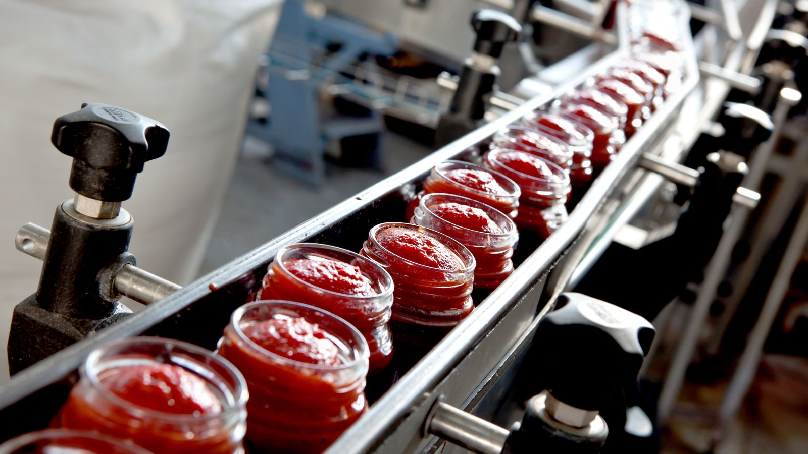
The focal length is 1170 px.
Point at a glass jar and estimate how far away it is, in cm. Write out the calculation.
Location: (335, 299)
Edges: (274, 254), (390, 329)
Apparent span = √((390 − 274)² + (329 − 254)²) = 138 px
Physical span ≈ 6.2 cm
Distance from the camera = focal length × physical span / apparent span = 1170 × 6.2 / 138 = 52.6 cm
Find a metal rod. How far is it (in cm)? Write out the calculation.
Location: (123, 279)
Edges: (17, 233), (167, 295)
Apparent span = √((167 − 17)² + (295 − 233)²) = 162 px
Physical span ≈ 8.0 cm
Distance from the camera = focal length × physical span / apparent span = 1170 × 8.0 / 162 = 57.8 cm
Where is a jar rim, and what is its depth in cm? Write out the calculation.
Location: (171, 342)
Edges: (83, 365), (247, 393)
Apparent span = √((247 − 83)² + (393 − 365)²) = 166 px
Physical span ≈ 6.2 cm
Distance from the camera = focal length × physical span / apparent span = 1170 × 6.2 / 166 = 43.7 cm
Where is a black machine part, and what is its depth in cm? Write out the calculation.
Location: (85, 232)
Edges: (34, 362), (123, 111)
Apparent span = √((123 − 34)² + (362 − 111)²) = 266 px
Physical span ≈ 13.0 cm
Distance from the camera = focal length × physical span / apparent span = 1170 × 13.0 / 266 = 57.2 cm
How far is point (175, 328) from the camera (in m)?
0.498
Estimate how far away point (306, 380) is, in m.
0.469
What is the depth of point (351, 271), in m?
0.548
